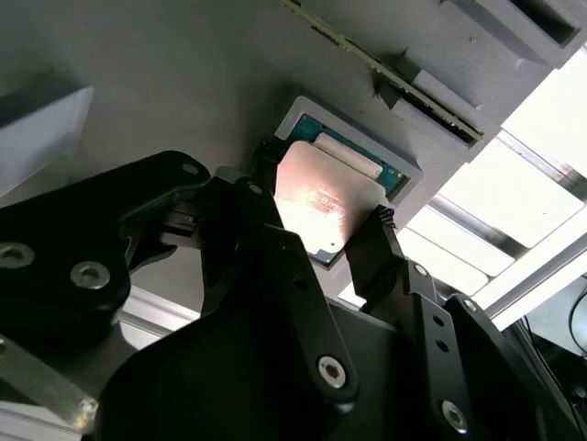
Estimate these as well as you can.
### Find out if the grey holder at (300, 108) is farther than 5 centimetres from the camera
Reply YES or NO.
YES.

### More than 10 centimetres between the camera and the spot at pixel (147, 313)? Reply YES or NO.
YES.

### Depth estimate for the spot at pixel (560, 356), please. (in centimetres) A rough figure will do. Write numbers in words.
One hundred forty-five centimetres.

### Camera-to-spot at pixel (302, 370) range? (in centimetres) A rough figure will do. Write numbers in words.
Six centimetres.

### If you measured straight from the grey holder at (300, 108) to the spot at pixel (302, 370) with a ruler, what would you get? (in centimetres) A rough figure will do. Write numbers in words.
Nine centimetres.

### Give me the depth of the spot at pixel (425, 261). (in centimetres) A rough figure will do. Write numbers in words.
Nineteen centimetres.

